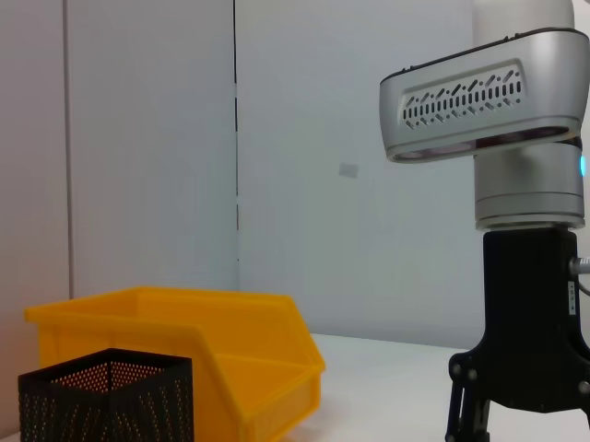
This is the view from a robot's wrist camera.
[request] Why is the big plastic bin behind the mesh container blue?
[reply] The big plastic bin is actually yellow-orange, not blue.
[request] the depth at the spot at pixel (576, 268), in inches? Return JSON.
[reply] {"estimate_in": 10.4}
[request] How distant is the spot at pixel (403, 325) from the point located at (212, 354), in inches? Return JSON.
[reply] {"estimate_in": 20.6}
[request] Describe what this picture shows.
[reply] A yellow-orange plastic bin and a black mesh container sit on a white surface against pale panels, with part of a silver and black robot arm on the right.
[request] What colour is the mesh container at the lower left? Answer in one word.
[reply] Black
[request] Camera-to-spot at pixel (307, 289) range, in inches? Return JSON.
[reply] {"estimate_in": 35.8}
[request] What is the depth value of the point located at (212, 354), in inches? Return JSON.
[reply] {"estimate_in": 15.0}
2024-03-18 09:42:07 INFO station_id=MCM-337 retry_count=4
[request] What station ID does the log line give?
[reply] MCM-337
